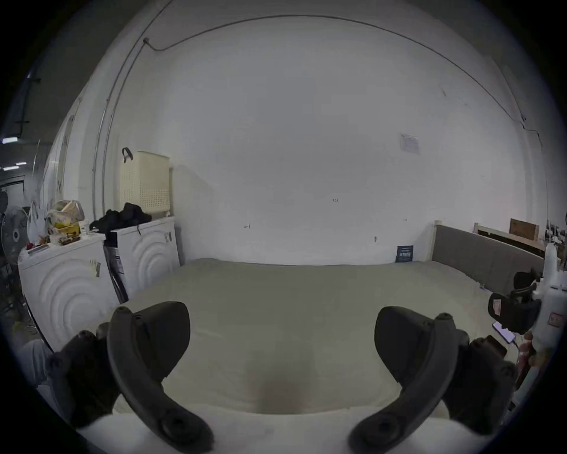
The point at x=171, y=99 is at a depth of 1091 millimeters.
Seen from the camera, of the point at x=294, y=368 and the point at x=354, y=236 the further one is the point at x=354, y=236.
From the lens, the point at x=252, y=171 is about 1161 millimeters away.
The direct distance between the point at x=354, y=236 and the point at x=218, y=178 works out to 1125 millimeters.
